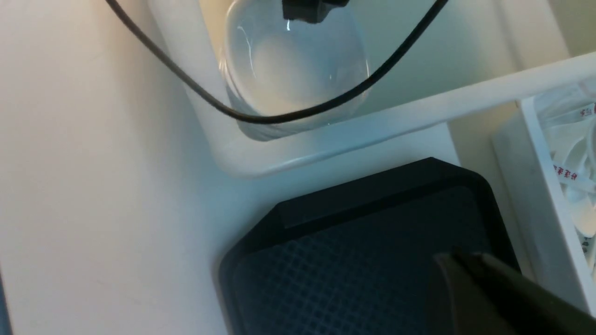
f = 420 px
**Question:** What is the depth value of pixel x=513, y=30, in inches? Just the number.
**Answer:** 20.1

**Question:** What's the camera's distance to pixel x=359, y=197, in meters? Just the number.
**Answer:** 0.422

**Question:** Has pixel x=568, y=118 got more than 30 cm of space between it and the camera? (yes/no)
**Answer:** Yes

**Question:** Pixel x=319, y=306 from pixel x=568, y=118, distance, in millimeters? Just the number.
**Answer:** 358

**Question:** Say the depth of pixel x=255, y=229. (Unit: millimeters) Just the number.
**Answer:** 400

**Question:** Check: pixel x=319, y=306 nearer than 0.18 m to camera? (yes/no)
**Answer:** No

